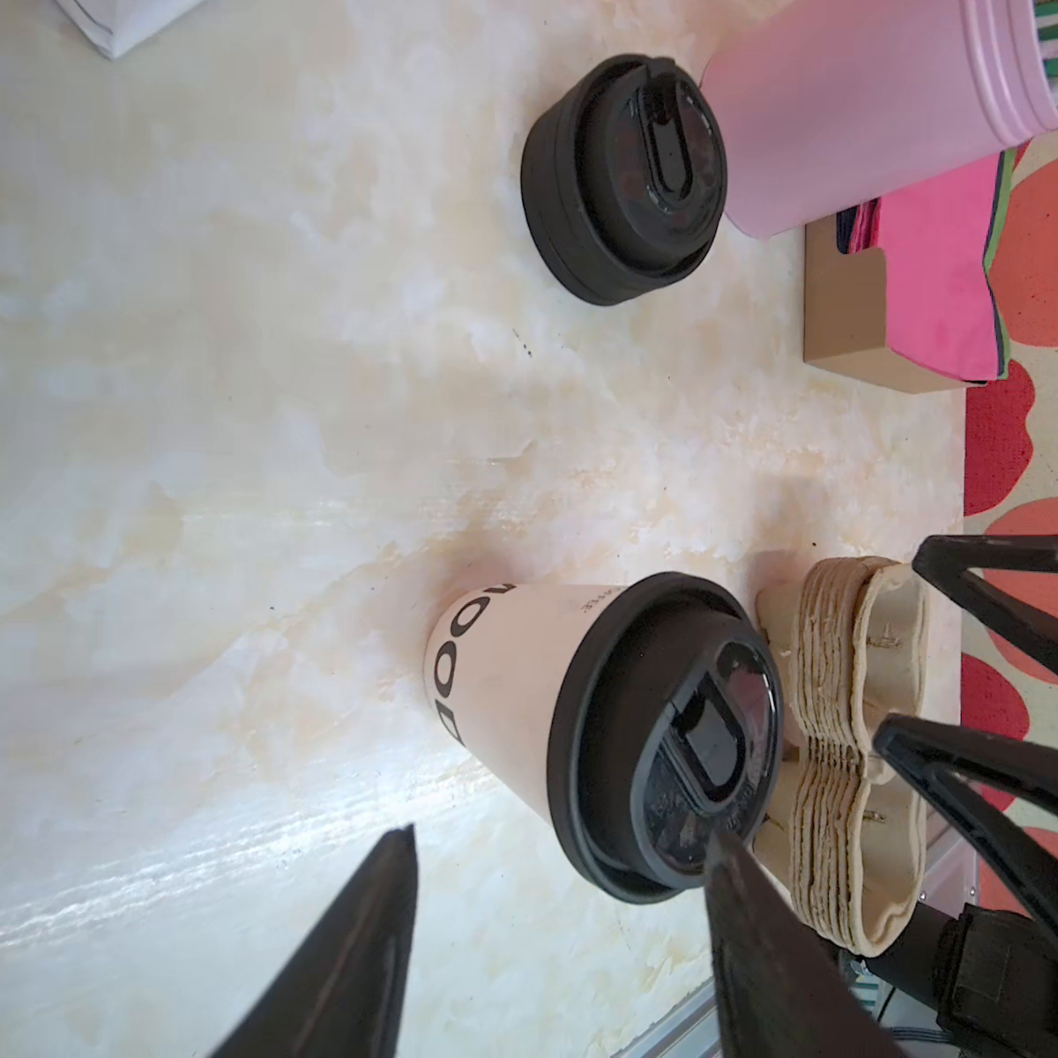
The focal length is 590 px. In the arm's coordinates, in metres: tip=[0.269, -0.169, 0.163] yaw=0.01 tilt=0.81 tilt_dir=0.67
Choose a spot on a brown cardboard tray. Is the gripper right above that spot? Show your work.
Brown cardboard tray: pixel (852, 337)
Spot straight below the gripper: (290, 670)
Gap right in the image ≈ 0.346 m
Gap up in the image ≈ 0.162 m
Image right, in the arm's axes = (cos(yaw), sin(yaw)) = (cos(0.01), sin(0.01)) = (1.000, 0.010)
Image up, in the arm's axes = (-sin(yaw), cos(yaw)) = (-0.010, 1.000)
Move = gap right × image right + gap up × image up = 0.346 × (1.000, 0.010) + 0.162 × (-0.010, 1.000) = (0.344, 0.165) m
Goal = tip + move = (0.269, -0.169) + (0.344, 0.165) = (0.613, -0.004) m
Distance to move = √(0.344² + 0.165²) = 0.382 m
Lined up (within 0.02 m)? 0.382 ≥ 0.02, so no
